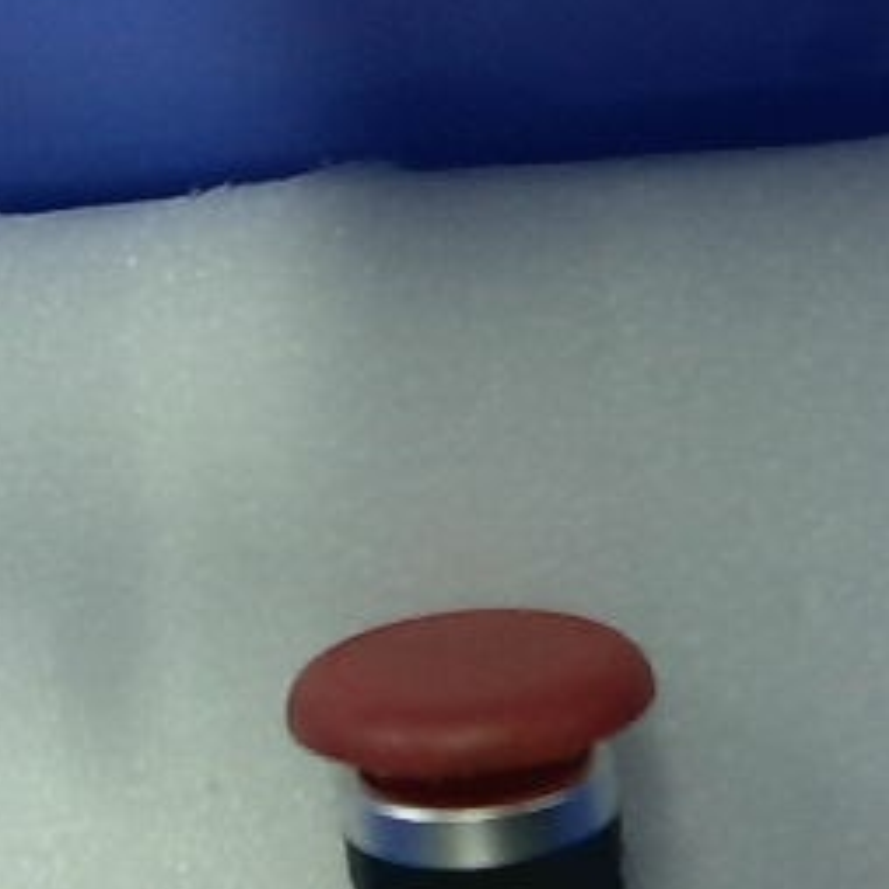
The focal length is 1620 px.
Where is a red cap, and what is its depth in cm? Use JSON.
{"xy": [484, 705], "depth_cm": 15.9}
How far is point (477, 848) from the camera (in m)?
0.160
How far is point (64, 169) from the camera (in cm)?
18.7
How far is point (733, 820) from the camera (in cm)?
19.2
